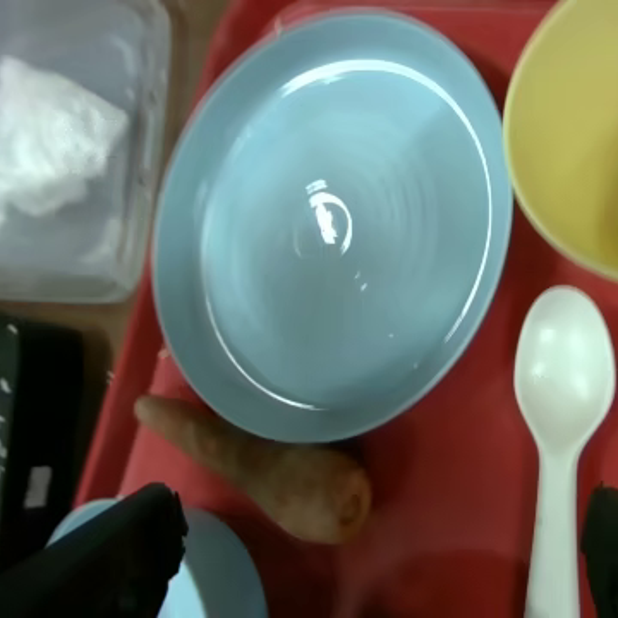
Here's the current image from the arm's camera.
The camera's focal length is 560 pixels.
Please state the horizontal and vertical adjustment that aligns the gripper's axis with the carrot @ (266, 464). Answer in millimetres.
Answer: 45 millimeters to the left, then 77 millimeters down
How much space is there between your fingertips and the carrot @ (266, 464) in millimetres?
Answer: 135 millimeters
